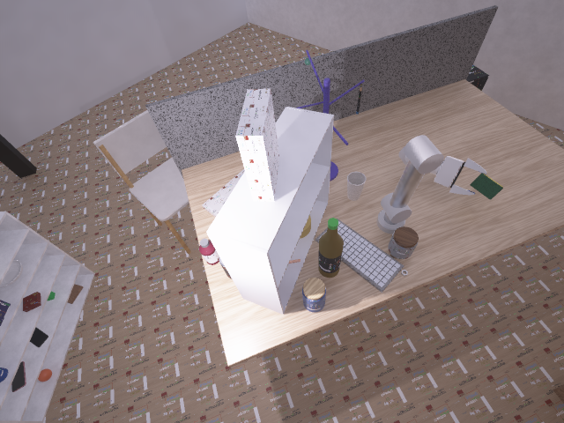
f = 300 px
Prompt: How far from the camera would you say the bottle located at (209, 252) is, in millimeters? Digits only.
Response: 1065

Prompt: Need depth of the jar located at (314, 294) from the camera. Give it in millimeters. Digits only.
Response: 902

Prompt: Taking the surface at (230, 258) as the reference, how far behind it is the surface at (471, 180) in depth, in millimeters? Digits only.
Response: 495

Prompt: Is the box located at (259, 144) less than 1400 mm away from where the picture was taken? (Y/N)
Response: Y

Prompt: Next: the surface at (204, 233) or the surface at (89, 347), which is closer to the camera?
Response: surface at (204, 233)

